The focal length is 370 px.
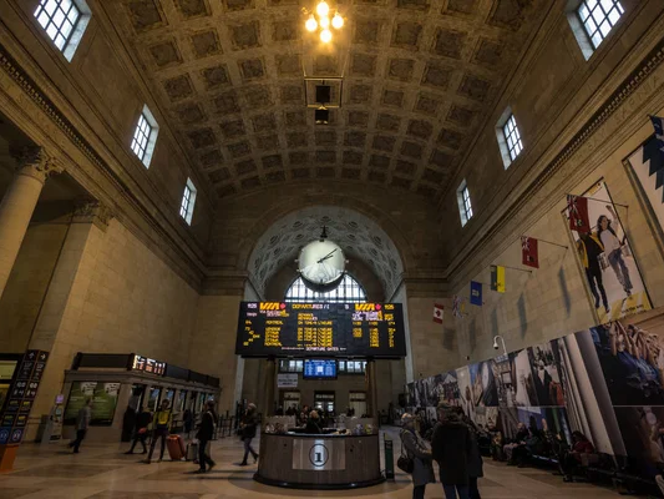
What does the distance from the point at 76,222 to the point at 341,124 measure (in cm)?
1456

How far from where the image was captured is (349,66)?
59.6 ft

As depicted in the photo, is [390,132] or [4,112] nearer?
[4,112]

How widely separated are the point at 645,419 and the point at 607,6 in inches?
459

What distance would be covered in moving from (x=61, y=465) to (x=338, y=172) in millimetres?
21997

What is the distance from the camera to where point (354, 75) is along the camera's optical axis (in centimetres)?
1852

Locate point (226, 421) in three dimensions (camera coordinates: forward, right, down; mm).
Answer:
(20481, -5923, 9560)

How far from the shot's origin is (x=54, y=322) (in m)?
12.1

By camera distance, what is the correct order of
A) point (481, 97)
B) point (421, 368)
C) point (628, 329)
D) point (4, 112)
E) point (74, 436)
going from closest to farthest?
point (628, 329)
point (4, 112)
point (74, 436)
point (481, 97)
point (421, 368)

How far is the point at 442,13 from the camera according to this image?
600 inches

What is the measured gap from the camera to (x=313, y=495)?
21.7ft

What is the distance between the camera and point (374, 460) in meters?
7.80

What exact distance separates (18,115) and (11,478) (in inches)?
366

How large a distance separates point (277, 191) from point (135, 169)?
11532mm

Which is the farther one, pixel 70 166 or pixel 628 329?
pixel 70 166

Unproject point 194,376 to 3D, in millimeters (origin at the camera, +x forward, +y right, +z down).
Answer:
(18593, -6971, 6419)

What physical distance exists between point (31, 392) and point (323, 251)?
20.6 m

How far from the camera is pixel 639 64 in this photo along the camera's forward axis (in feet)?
31.8

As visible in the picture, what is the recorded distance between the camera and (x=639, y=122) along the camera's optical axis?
9850 millimetres

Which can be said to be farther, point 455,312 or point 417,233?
point 417,233

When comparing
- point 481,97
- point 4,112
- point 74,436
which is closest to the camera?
point 4,112

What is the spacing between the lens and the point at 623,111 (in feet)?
34.3

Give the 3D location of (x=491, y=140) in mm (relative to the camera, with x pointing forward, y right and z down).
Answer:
(18379, 7832, -5368)
